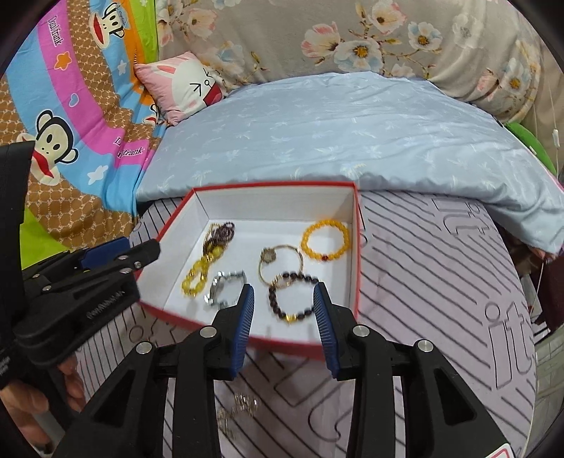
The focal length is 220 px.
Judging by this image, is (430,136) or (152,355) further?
(430,136)

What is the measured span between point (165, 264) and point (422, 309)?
305mm

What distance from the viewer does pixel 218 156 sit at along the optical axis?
0.408 m

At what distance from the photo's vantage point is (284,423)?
0.464 feet

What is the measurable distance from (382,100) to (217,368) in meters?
0.765

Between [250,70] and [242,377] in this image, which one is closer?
[242,377]

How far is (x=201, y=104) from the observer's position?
756 millimetres

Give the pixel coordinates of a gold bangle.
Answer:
(280, 262)

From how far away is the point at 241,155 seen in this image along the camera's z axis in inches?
15.35

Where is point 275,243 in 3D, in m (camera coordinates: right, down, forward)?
(-0.010, 0.008, 0.282)

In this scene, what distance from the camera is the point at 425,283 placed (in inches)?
7.96

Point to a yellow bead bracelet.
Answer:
(326, 240)

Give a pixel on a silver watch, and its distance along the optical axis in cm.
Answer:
(226,285), 24.9 cm

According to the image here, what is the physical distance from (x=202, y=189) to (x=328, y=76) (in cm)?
84.6

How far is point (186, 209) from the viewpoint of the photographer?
0.940 ft

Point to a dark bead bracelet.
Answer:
[293,298]

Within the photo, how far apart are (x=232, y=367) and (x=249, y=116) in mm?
637

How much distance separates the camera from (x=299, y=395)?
0.518ft

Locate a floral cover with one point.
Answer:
(353, 42)

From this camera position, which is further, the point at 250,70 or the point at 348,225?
the point at 250,70

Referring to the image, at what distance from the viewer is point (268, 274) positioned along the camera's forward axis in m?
0.250

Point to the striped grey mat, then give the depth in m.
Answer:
(441,282), 0.197 m

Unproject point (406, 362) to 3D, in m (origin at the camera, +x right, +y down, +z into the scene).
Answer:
(0.045, 0.046, 0.061)
